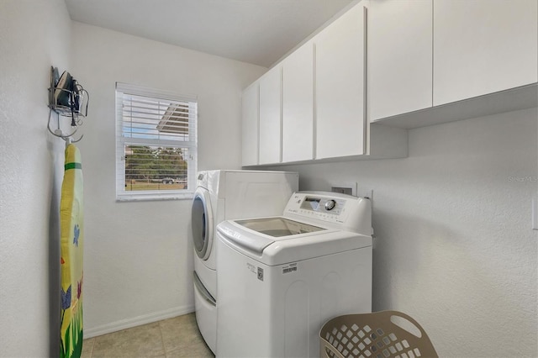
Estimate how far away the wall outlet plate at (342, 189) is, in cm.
176.4
